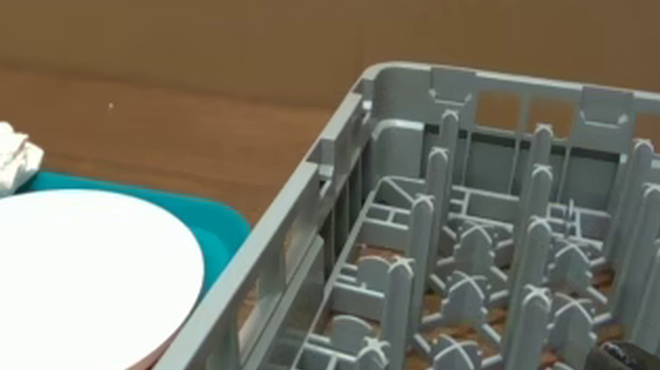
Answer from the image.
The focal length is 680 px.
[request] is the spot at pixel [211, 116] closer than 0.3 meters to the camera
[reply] No
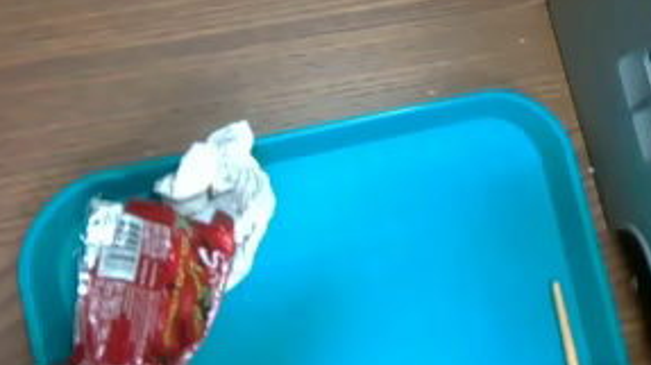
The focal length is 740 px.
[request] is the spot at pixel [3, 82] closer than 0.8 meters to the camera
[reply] Yes
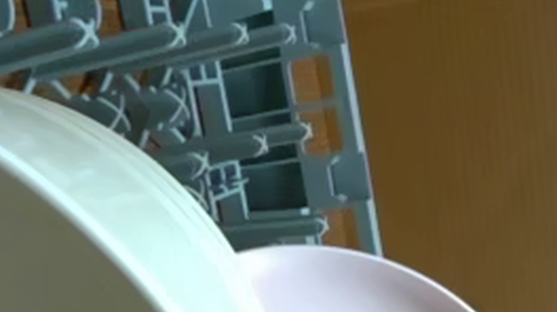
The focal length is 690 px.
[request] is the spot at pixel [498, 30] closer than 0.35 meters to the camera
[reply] No
